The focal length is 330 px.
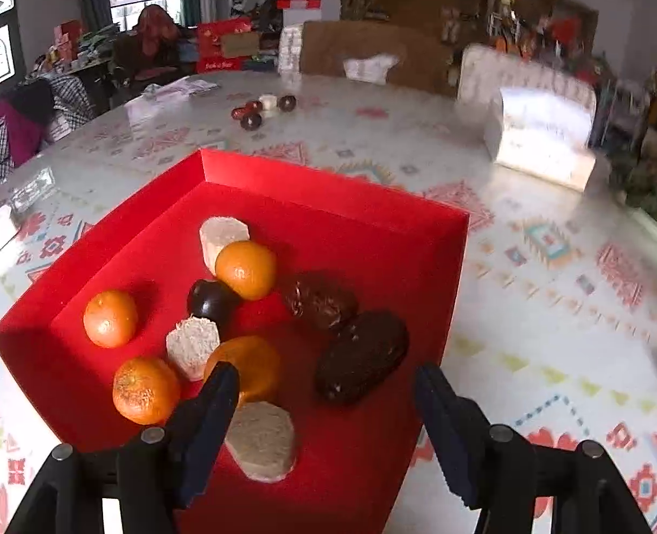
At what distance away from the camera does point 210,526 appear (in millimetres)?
100

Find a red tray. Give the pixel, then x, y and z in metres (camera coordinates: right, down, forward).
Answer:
(329,197), at (0.000, -0.052, 0.248)

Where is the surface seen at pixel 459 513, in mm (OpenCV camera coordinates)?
(59, 108, 110)

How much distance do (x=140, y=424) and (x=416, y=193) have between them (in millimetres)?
275

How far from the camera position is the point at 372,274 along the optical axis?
0.686 feet

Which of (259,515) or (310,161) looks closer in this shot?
(259,515)

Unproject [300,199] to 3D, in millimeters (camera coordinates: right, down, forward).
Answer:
(-22, -53, 260)

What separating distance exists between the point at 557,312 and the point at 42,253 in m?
0.43

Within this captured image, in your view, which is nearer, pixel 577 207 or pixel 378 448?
pixel 378 448

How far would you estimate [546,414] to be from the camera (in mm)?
142

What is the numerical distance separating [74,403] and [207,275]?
0.382 feet

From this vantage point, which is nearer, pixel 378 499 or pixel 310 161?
pixel 378 499

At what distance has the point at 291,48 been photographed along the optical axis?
80.3 cm

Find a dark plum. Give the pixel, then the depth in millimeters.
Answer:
[211,301], 164 millimeters

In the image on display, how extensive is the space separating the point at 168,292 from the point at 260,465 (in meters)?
0.13

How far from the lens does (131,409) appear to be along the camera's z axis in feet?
0.38

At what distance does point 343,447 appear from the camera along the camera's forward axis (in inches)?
5.17

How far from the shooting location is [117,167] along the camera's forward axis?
0.33 meters

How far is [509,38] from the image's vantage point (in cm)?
180.9
